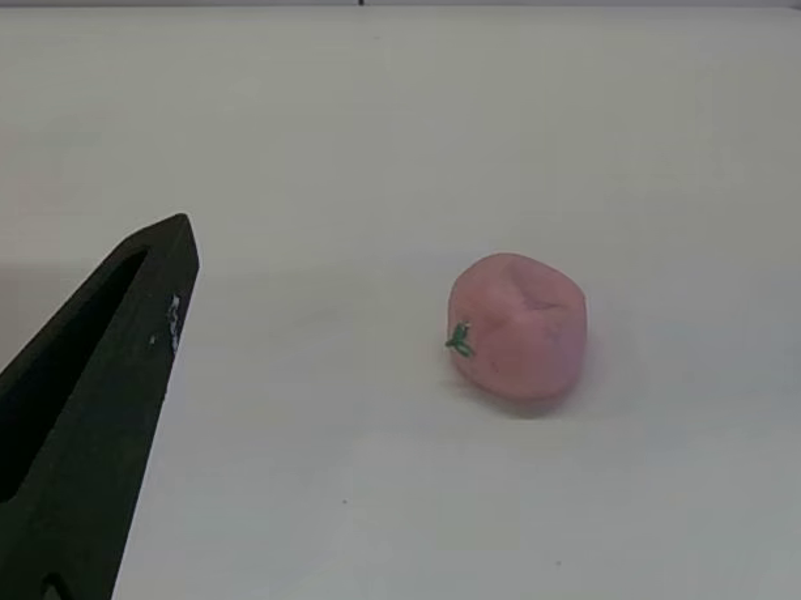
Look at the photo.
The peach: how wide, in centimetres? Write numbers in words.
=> Five centimetres.
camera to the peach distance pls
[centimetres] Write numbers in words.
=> Thirty-one centimetres.
